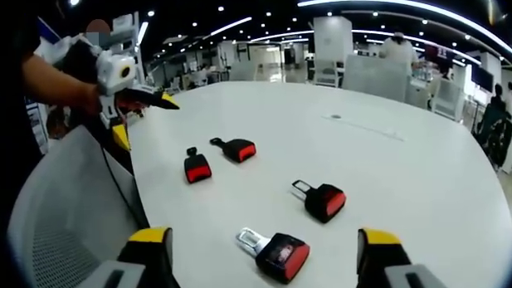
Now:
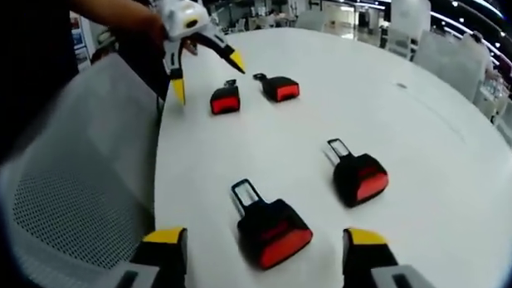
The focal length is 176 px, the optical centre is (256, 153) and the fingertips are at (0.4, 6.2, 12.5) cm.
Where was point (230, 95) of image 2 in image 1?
[200, 164]
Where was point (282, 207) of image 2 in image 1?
[281, 237]
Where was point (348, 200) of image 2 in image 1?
[321, 218]
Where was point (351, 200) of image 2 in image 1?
[324, 217]
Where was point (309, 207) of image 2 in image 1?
[297, 232]
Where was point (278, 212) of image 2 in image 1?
[280, 241]
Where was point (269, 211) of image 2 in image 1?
[273, 243]
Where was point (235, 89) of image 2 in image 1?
[201, 157]
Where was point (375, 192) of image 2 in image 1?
[338, 207]
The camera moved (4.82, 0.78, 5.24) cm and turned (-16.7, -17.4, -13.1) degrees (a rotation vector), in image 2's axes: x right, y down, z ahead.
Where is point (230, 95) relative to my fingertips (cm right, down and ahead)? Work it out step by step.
In image 1: (200, 164)
Lens distortion: small
Without the rotation = (200, 164) rotated by (16.7, 17.4, 13.1) degrees = (259, 106)
Disparity in x = 259 - 230 = 29 px
Pixels from centre = 259 - 256 = 3 px
Depth = (focal length * move right - pixels from centre * move ahead) / disparity = (176 * 4.82 - 3 * 5.24) / 29 = (848.32 - 15.72) / 29 = 832.6 / 29 = 28.7 cm
Right of the camera ~ -4.6 cm
Down from the camera ~ -9.9 cm
From the fingertips = (right, down, depth) - fingertips = (-4.6, -9.9, 28.7) - (0.4, 6.2, 12.5) = (-5.0, -16.1, 16.2) cm
Between the fingers? no
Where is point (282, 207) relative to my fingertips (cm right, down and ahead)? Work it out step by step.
In image 1: (281, 237)
Lens distortion: small
Without the rotation = (281, 237) rotated by (16.7, 17.4, 13.1) degrees = (320, 193)
Disparity in x = 320 - 282 = 38 px
Pixels from centre = 320 - 256 = 64 px
Depth = (focal length * move right - pixels from centre * move ahead) / disparity = (176 * 4.82 - 64 * 5.24) / 38 = (848.32 - 335.36) / 38 = 512.96 / 38 = 13.5 cm
Right of the camera ~ 2.0 cm
Down from the camera ~ 4.3 cm
From the fingertips = (right, down, depth) - fingertips = (2.0, 4.3, 13.5) - (0.4, 6.2, 12.5) = (1.6, -1.9, 1.0) cm
Between the fingers? no
